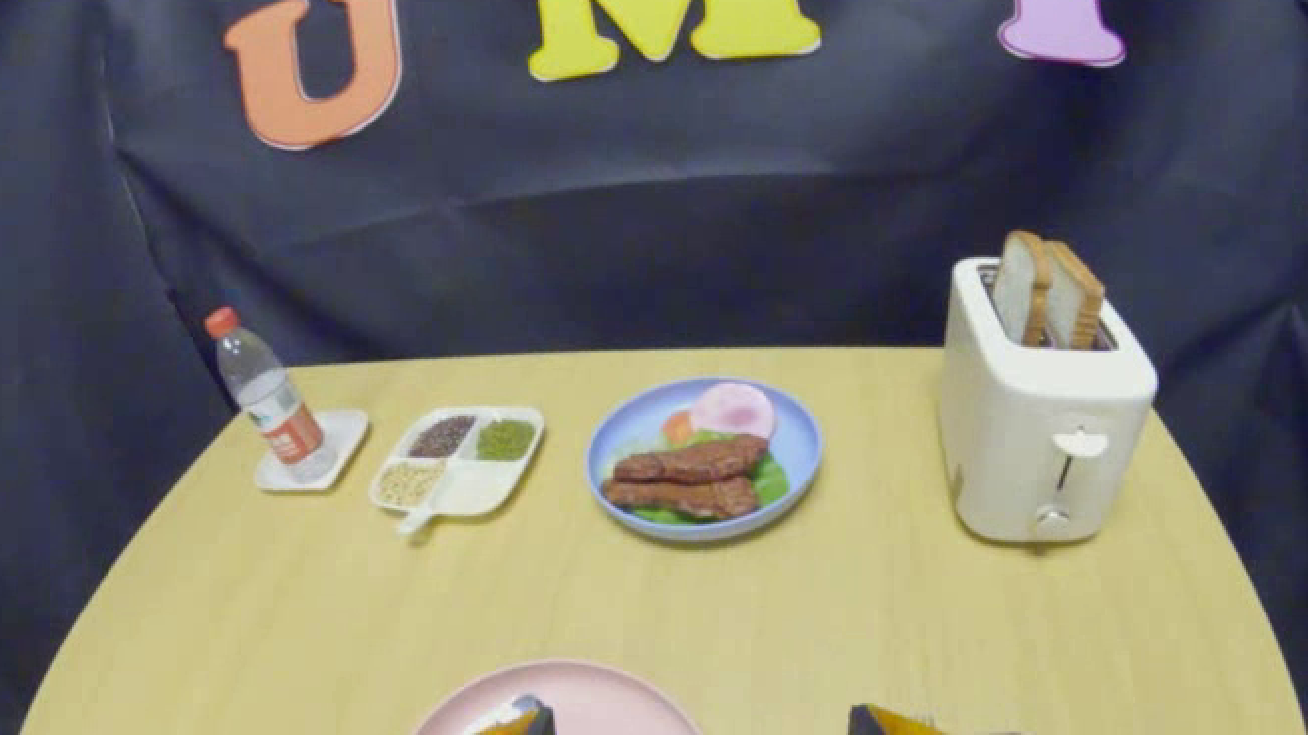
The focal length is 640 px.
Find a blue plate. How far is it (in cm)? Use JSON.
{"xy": [630, 435], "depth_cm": 59.0}
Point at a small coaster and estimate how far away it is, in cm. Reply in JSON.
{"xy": [345, 425], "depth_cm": 65.5}
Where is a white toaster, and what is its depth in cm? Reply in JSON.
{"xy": [1036, 405], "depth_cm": 35.8}
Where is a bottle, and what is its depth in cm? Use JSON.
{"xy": [249, 365], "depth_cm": 50.9}
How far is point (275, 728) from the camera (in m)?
0.359
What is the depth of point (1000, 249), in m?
0.691
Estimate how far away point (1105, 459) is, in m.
0.368
